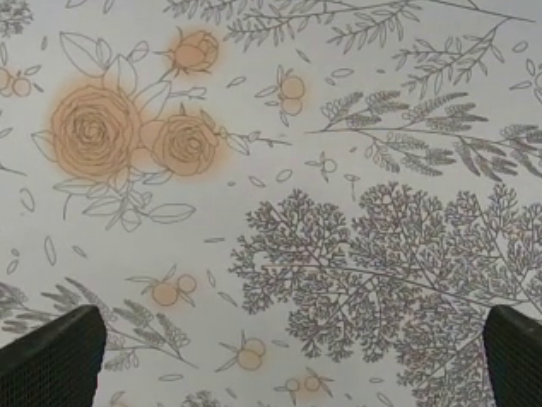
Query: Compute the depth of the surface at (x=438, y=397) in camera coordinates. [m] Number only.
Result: 0.293
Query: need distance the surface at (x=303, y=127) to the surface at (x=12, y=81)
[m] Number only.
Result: 0.130
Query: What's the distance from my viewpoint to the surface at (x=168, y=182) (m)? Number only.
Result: 0.298
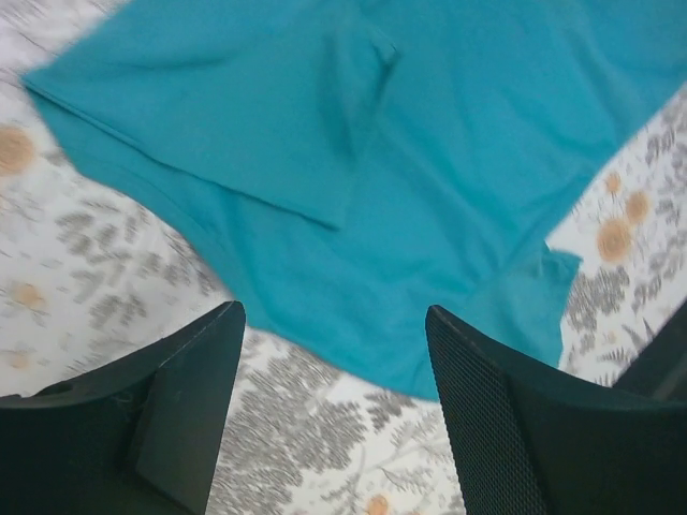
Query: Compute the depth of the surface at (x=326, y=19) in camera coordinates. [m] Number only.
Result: 0.291
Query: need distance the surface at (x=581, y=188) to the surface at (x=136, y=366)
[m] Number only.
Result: 0.399
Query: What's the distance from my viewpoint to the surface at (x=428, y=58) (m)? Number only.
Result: 0.324
